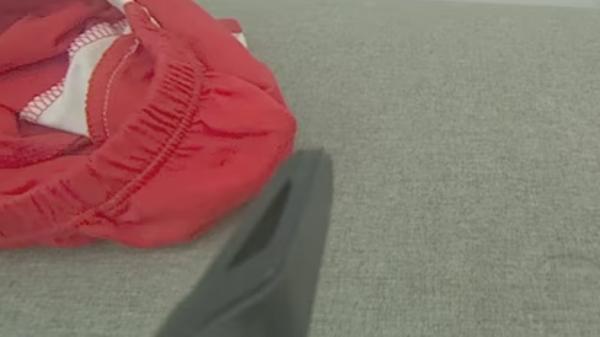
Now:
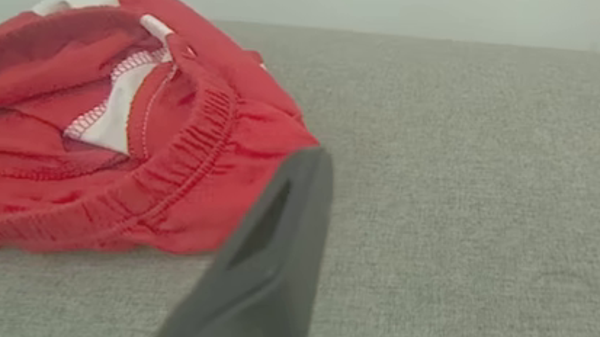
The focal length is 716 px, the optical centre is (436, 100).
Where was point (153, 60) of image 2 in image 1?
[114, 32]
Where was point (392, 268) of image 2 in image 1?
[382, 255]
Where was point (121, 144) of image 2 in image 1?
[81, 126]
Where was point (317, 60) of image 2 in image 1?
[303, 26]
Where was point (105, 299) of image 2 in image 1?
[64, 301]
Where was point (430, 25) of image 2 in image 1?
out of view
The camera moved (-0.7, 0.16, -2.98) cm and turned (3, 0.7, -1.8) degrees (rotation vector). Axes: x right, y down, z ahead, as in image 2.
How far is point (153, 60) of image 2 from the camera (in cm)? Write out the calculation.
Same point in image 1: (114, 32)
Lens distortion: small
With the camera's turn undone = (114, 32) rotated by (-3, -0.7, 1.8) degrees = (106, 59)
Disparity in x = 106 - 153 = -47 px
Pixels from centre = 106 - 436 = -330 px
Depth = (focal length * move right - pixels from centre * move ahead) / disparity = (716 * (-0.7) - (-330) * (-2.98)) / (-47) = (-501.2 - 983.4) / (-47) = -1484.6 / (-47) = 31.6 cm
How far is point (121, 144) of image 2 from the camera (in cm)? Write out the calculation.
Same point in image 1: (81, 126)
Lens distortion: small
With the camera's turn undone = (81, 126) rotated by (-3, -0.7, 1.8) degrees = (68, 152)
Disparity in x = 68 - 121 = -53 px
Pixels from centre = 68 - 436 = -368 px
Depth = (focal length * move right - pixels from centre * move ahead) / disparity = (716 * (-0.7) - (-368) * (-2.98)) / (-53) = (-501.2 - 1096.64) / (-53) = -1597.84 / (-53) = 30.1 cm
